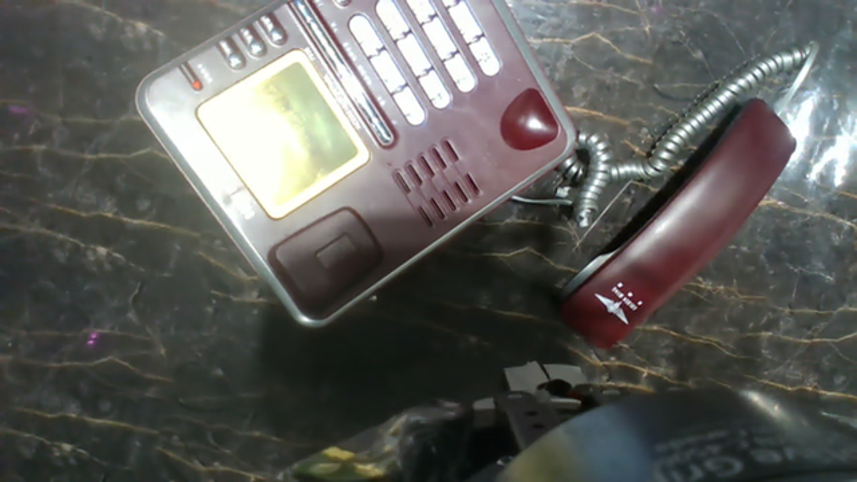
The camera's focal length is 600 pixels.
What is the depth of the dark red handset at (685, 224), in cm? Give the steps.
True size: about 19.1 cm
Opposite edges: (579, 333), (785, 125)
Apparent size = sqrt((785 - 579)^2 + (333 - 125)^2) = 293 px
Depth = focal length * true size / apparent size = 600 * 19.1 / 293 = 39.1 cm
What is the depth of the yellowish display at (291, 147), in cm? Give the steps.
True size: about 7.2 cm
Opposite edges: (247, 79), (320, 191)
Apparent size = sqrt((320 - 247)^2 + (191 - 79)^2) = 134 px
Depth = focal length * true size / apparent size = 600 * 7.2 / 134 = 32.2 cm
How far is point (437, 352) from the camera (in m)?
0.435
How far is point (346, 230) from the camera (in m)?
0.355
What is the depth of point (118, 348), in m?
0.420
